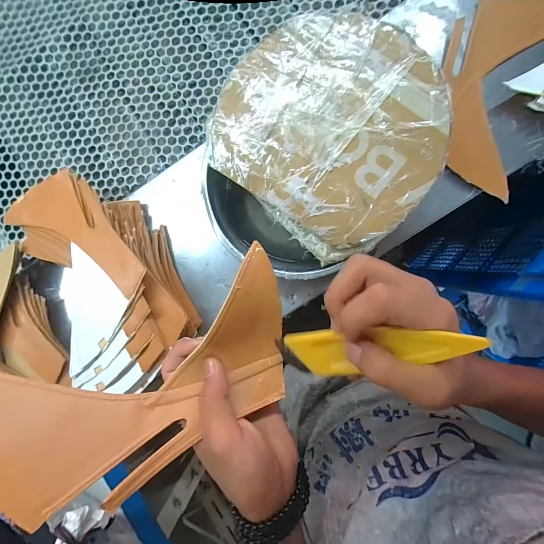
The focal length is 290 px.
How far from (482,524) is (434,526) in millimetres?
49

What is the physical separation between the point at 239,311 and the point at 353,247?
132mm

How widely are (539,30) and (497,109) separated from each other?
0.09 metres

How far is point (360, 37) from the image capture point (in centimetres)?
28.5

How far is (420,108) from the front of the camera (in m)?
0.28

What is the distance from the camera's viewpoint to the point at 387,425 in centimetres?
34.9

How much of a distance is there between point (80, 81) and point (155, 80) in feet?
0.38

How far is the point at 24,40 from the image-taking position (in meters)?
0.44

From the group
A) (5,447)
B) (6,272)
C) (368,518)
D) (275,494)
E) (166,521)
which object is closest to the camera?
(5,447)

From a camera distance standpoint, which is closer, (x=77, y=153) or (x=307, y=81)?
(x=307, y=81)

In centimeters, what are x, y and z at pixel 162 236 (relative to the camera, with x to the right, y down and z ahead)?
(-14.0, -4.5, 37.1)

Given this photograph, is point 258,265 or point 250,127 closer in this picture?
point 258,265

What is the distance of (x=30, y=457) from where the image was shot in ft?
0.59

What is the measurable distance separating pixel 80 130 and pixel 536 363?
136.3 cm

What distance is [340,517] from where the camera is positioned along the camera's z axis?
312 millimetres

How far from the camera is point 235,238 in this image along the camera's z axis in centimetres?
32.1

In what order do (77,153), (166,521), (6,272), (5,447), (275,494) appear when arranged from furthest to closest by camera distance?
(166,521)
(77,153)
(6,272)
(275,494)
(5,447)

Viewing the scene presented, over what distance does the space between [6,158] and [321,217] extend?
486 millimetres

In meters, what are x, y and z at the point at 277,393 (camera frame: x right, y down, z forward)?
(0.004, 0.101, 0.236)

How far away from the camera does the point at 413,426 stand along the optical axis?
0.34 m

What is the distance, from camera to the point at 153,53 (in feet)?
1.37

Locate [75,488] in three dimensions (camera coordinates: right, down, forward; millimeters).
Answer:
(-124, 137, 180)
